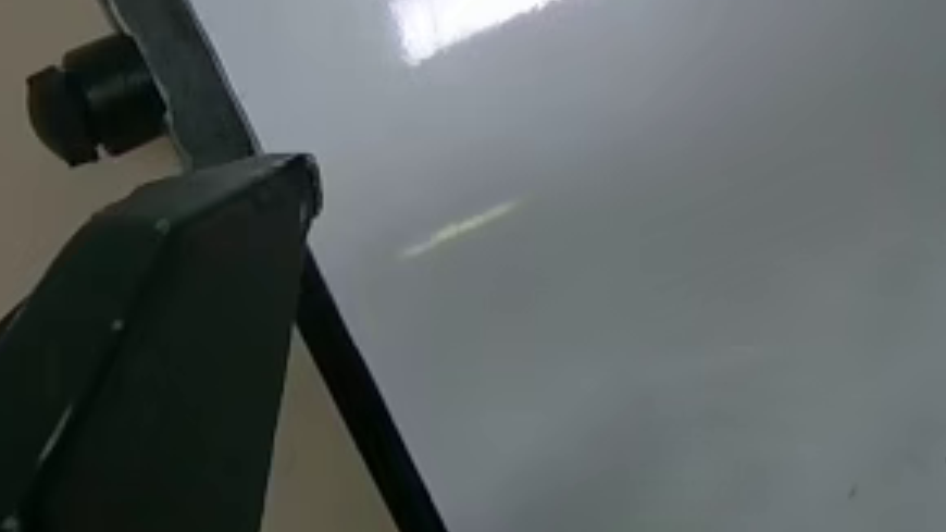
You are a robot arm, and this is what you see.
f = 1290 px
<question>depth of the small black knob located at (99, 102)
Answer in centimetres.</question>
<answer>Maybe 12.9 cm.</answer>
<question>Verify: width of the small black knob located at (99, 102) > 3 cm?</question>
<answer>No</answer>
